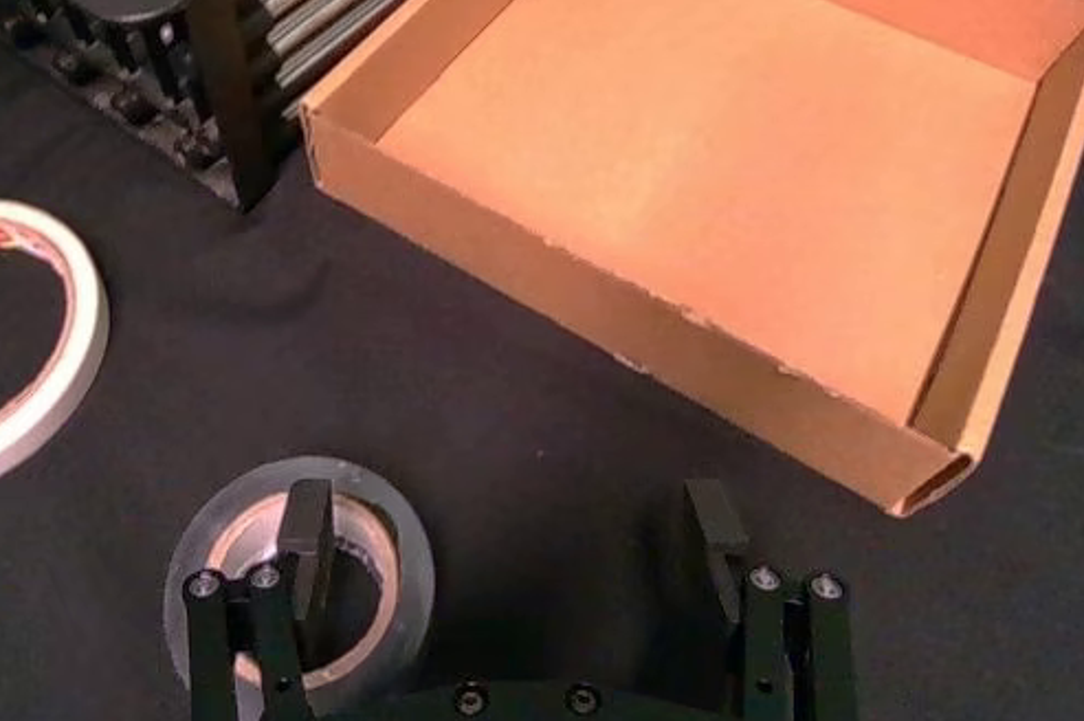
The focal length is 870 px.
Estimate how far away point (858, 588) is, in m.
0.215
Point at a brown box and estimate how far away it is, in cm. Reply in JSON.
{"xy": [753, 128], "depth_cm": 30.7}
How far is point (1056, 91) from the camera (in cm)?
29.5
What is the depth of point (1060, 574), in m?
0.218
